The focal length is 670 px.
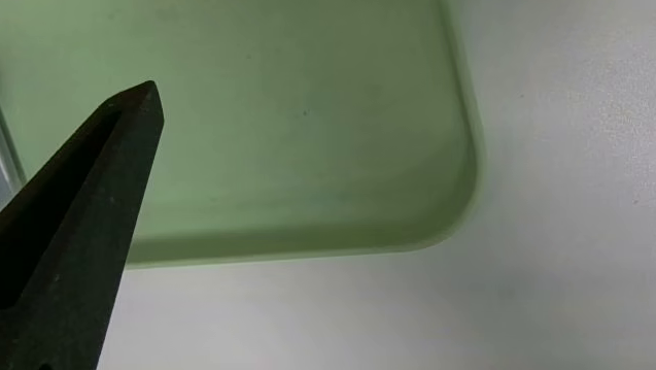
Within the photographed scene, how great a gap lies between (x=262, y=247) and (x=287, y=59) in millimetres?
78

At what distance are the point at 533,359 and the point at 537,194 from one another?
0.222ft

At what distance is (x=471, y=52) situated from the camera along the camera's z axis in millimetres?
199

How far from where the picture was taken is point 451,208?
22.4cm

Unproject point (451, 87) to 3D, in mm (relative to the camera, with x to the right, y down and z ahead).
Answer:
(39, -31, 205)

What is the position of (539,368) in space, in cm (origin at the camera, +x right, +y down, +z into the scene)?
(7.7, 6.6, 24.4)

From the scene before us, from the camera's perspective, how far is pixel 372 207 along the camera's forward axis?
0.235 meters

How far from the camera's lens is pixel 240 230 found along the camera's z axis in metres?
0.260

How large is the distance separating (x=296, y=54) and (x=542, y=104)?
0.080 meters

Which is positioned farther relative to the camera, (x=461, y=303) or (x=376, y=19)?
(x=461, y=303)

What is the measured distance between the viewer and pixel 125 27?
0.236 meters

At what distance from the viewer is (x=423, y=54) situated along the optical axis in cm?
20.3

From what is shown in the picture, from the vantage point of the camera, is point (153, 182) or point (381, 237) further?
point (153, 182)

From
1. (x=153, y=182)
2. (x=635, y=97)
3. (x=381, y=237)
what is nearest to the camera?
(x=635, y=97)

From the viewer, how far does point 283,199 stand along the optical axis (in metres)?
0.246

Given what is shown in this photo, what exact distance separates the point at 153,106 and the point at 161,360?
0.226 metres

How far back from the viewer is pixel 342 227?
0.243 meters

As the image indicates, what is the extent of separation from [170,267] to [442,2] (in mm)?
160

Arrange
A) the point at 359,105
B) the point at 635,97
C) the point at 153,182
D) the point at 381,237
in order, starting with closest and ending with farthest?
the point at 635,97, the point at 359,105, the point at 381,237, the point at 153,182

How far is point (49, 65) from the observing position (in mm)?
256

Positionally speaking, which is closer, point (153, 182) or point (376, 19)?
point (376, 19)

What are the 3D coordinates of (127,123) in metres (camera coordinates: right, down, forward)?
(-0.031, -0.010, 0.105)

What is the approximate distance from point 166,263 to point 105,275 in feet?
0.612
